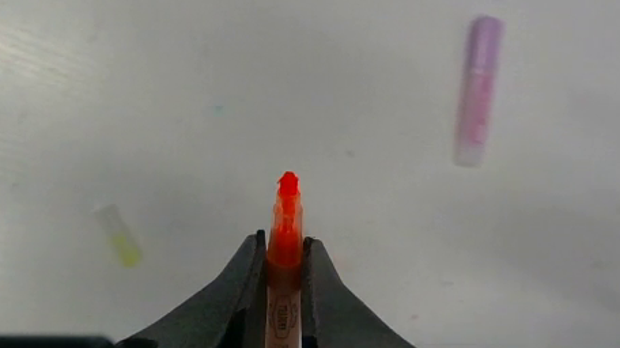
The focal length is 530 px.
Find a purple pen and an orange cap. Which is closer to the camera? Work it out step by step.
Purple pen: at (484, 38), depth ≈ 41.3 cm
Orange cap: at (286, 237), depth ≈ 14.0 cm
Comparison: 14.0 < 41.3
Closer: orange cap
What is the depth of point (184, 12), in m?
0.333
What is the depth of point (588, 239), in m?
0.514
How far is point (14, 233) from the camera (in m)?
0.307
